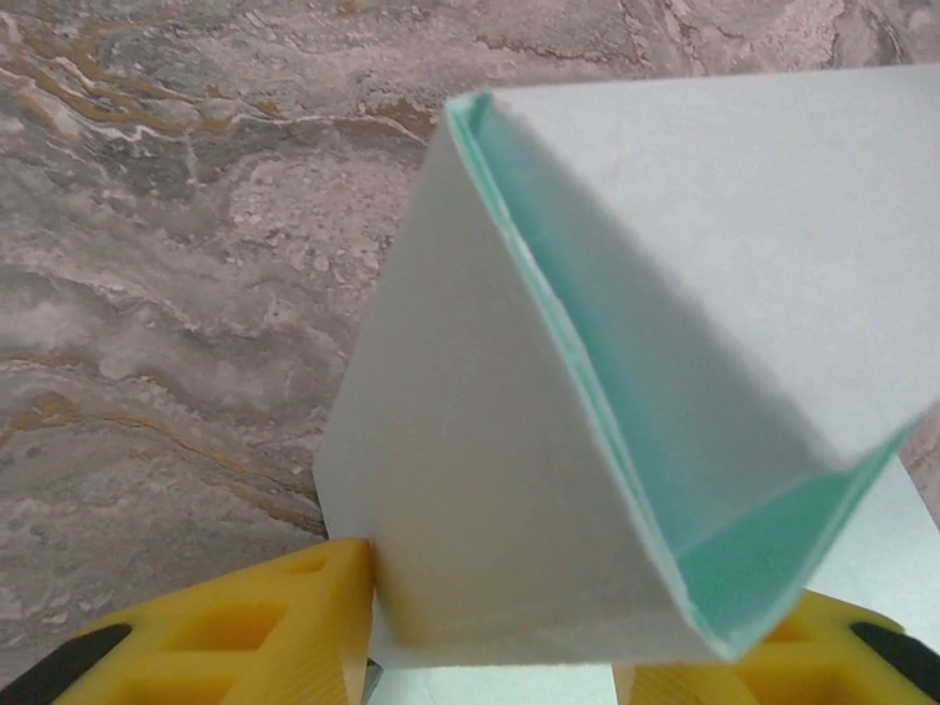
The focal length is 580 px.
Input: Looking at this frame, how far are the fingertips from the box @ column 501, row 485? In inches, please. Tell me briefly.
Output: The distance from the fingertips to the box @ column 501, row 485 is 1.6 inches.
